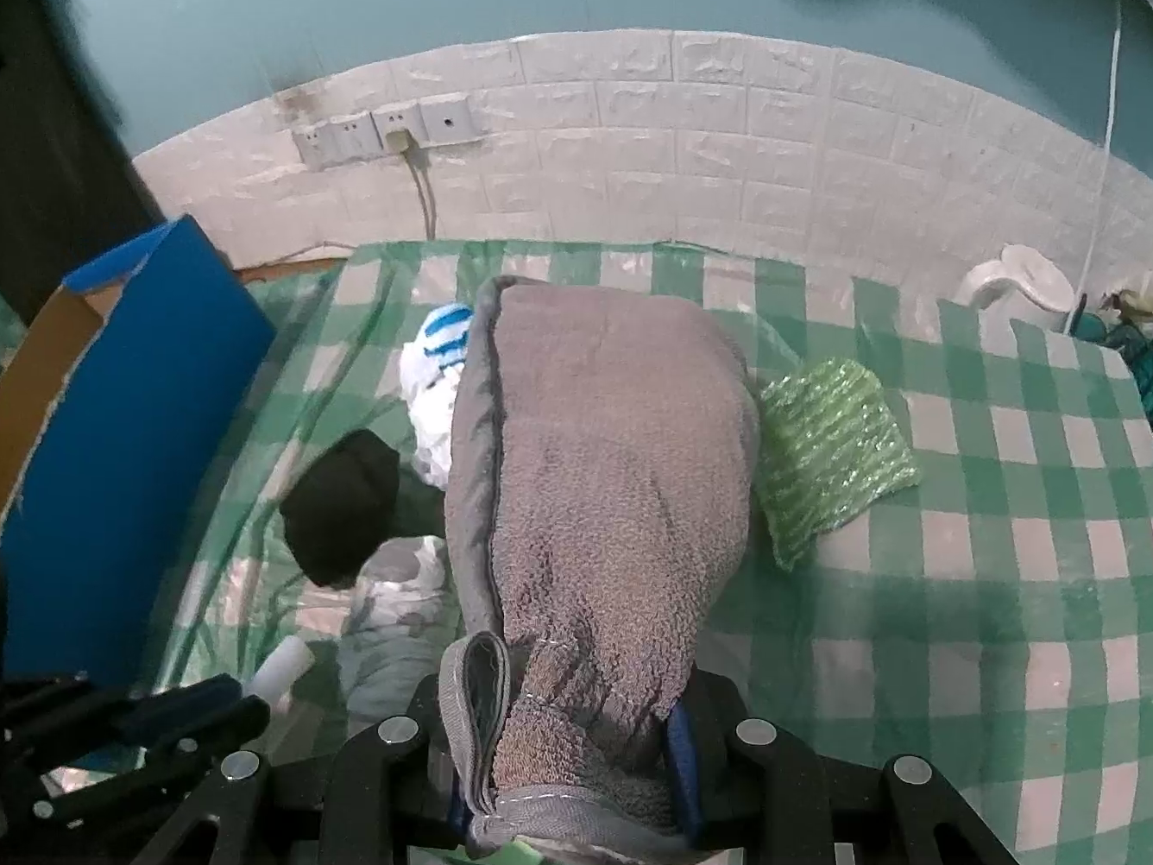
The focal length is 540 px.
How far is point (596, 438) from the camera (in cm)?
14.2
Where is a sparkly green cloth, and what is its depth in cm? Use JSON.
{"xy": [837, 451], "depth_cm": 23.0}
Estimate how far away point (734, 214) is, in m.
0.680
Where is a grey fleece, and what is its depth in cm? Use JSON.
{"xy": [626, 455], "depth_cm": 13.6}
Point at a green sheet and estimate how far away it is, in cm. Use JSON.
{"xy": [999, 626], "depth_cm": 19.2}
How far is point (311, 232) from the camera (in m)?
0.858
